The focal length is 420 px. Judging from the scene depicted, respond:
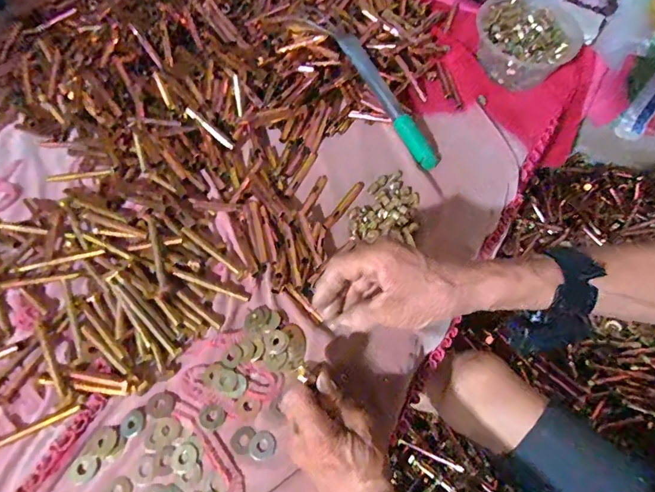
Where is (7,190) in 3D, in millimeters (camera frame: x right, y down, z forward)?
(-442, -78, 610)

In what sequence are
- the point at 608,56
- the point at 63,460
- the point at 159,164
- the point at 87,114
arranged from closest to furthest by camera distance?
the point at 63,460 → the point at 159,164 → the point at 87,114 → the point at 608,56

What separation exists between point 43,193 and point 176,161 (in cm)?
19.5

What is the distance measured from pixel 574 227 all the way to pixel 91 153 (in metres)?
0.960

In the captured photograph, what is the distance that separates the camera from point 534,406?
19.99 inches

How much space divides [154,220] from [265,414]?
0.938 feet

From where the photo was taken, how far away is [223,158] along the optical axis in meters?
0.608

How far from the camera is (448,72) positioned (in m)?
0.694

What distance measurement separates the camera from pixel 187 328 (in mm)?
492

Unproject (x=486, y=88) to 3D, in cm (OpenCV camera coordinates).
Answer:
(25.9, -25.5, 66.6)

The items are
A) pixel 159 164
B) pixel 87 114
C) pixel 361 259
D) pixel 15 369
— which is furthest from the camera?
pixel 87 114

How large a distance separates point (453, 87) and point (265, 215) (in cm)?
38.8

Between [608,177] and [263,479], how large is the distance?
1.033 metres

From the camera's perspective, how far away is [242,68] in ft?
2.173

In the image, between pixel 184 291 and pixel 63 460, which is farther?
pixel 184 291

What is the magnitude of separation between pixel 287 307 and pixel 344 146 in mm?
270

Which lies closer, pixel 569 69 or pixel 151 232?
pixel 151 232

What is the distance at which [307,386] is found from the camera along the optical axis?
0.385 meters

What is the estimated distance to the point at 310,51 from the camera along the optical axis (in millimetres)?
652

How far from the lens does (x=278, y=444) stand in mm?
433

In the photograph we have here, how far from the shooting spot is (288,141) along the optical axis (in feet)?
2.029

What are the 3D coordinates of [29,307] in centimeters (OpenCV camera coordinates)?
(-34.3, 7.0, 51.2)

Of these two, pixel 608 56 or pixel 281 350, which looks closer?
pixel 281 350
